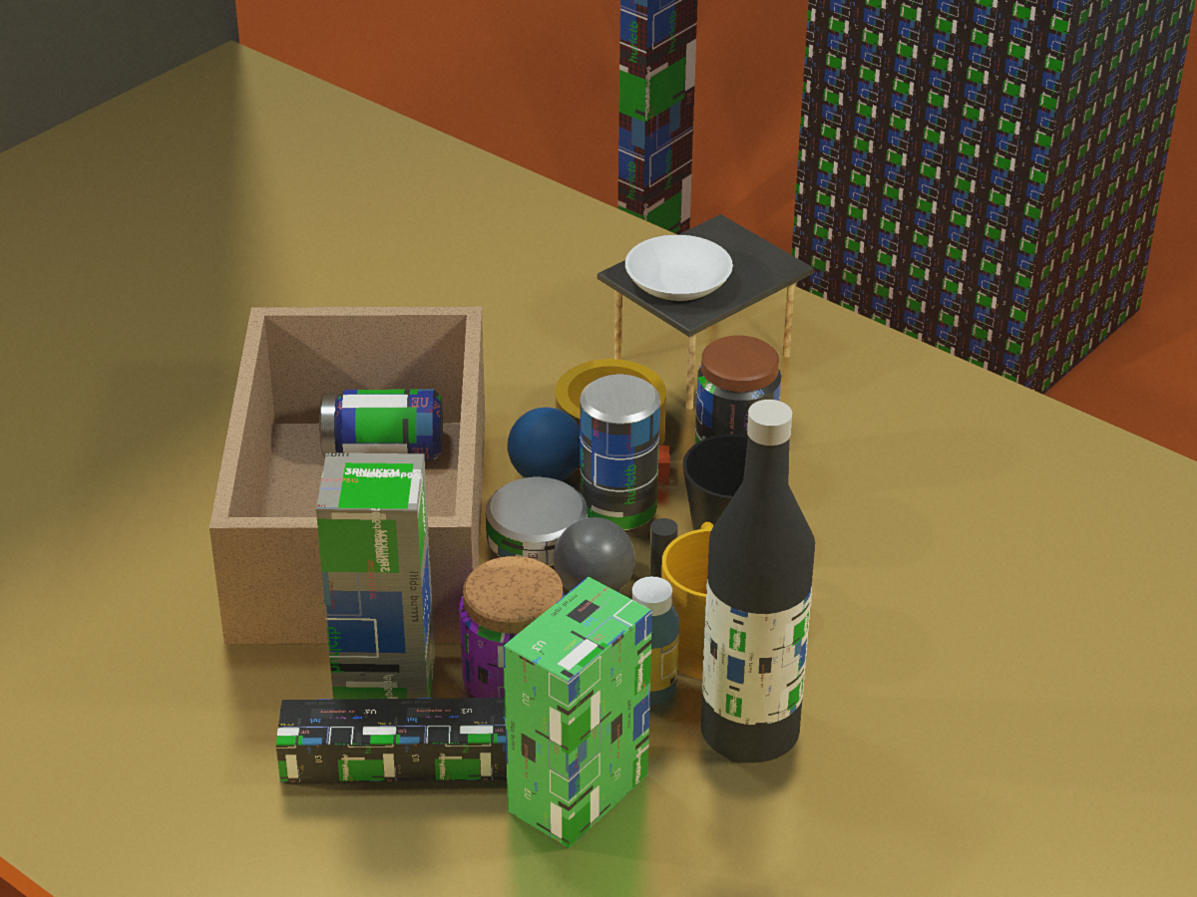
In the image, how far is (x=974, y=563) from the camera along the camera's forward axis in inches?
74.92

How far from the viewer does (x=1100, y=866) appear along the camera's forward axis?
1.639 meters

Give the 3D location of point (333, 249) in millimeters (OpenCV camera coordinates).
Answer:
(-264, -199, 2279)

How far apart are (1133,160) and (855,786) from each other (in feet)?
5.974

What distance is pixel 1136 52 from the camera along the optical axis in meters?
3.142

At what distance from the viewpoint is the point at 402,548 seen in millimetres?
1654

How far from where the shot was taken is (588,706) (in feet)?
5.203

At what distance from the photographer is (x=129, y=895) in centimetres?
161.3

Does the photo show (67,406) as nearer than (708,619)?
No

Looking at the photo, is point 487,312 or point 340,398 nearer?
point 340,398

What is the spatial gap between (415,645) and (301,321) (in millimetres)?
390

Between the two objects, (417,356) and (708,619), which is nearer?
(708,619)

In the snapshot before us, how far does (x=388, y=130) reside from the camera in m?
2.468

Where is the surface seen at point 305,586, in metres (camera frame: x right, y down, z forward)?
(-0.229, 0.108, 1.785)

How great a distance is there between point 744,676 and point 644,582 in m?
0.115

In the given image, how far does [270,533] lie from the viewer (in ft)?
5.746

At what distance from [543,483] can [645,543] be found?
10.0cm

